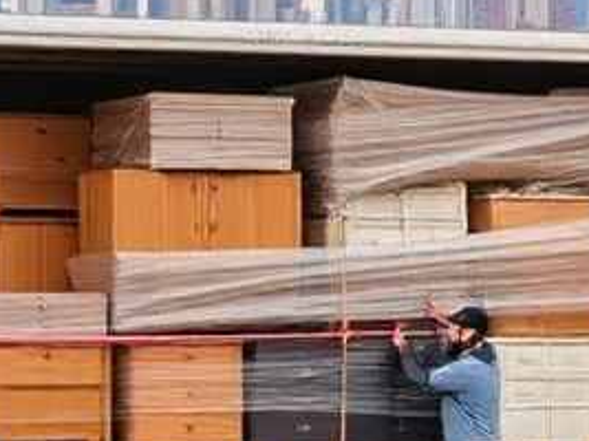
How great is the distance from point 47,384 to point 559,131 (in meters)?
3.79

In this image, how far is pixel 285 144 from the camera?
65.0ft

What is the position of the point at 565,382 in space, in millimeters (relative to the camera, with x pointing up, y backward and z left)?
(-1014, -20151, -1697)

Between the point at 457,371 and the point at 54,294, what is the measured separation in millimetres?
2463

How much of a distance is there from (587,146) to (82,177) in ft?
10.8

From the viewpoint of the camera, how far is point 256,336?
19554mm

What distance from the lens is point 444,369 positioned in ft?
62.9

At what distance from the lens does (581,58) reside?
20175 millimetres

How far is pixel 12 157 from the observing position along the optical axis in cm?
1980

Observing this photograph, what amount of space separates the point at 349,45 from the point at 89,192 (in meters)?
1.82

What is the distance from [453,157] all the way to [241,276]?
5.30 ft

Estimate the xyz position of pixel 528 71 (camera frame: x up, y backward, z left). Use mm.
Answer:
(964, -20875, -1514)

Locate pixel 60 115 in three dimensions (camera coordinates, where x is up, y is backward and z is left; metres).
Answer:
(0.67, -20.51, 1.49)

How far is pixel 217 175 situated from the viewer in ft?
64.3

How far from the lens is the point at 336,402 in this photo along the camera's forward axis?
19.7 m

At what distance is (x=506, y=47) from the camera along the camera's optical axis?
19.9 m

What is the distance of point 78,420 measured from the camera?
19115 millimetres

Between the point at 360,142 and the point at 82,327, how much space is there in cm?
215
